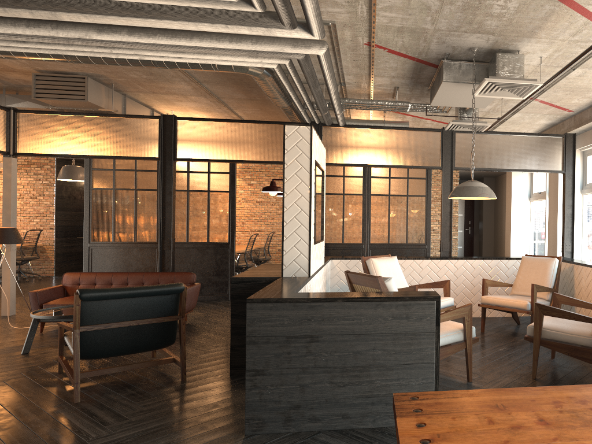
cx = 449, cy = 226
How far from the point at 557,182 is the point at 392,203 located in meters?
2.91

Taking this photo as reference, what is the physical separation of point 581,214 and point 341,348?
643 cm

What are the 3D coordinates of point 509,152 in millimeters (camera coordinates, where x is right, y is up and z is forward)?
(949, 1162, 7499)

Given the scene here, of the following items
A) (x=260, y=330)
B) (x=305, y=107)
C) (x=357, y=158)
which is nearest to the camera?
(x=260, y=330)

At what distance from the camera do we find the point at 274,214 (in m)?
11.5

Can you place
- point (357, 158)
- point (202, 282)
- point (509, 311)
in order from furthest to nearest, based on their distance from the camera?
point (202, 282) > point (357, 158) > point (509, 311)

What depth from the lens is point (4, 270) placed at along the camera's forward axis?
6.33 m

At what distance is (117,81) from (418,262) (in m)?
4.62

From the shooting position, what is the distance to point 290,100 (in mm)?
6072

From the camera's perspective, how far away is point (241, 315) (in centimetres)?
400

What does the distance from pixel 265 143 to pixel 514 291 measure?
410 cm

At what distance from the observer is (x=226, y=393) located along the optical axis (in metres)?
3.59

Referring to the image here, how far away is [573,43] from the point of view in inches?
188

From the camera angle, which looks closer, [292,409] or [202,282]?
[292,409]

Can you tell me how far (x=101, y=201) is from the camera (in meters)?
7.51

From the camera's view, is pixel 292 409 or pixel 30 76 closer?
pixel 292 409

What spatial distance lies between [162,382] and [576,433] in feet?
12.4

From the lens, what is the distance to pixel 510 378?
402 centimetres

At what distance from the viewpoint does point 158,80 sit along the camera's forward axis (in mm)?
6243

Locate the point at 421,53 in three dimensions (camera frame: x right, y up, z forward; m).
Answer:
(-0.29, 1.85, 5.12)

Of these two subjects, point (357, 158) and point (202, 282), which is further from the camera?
point (202, 282)

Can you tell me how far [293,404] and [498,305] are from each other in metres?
3.00

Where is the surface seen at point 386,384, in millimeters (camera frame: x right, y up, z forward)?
(-388, -995, 3030)
